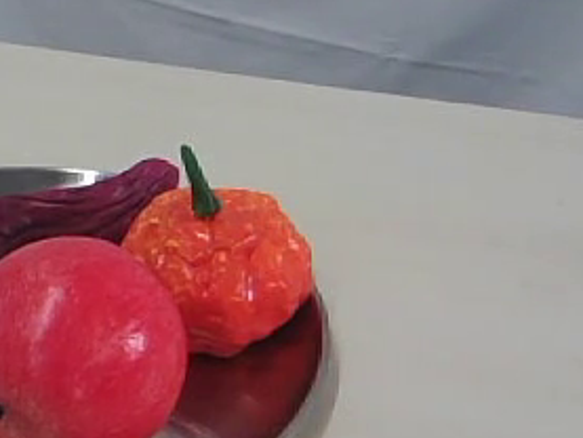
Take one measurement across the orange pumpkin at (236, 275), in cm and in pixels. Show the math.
Physical size ≈ 7.6 cm
Opposite edges: (179, 186), (273, 333)
Size in the image = √((273 - 179)² + (333 - 186)²) = 174 px
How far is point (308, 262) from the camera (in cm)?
43.2
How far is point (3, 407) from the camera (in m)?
0.336
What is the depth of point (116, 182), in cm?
48.7
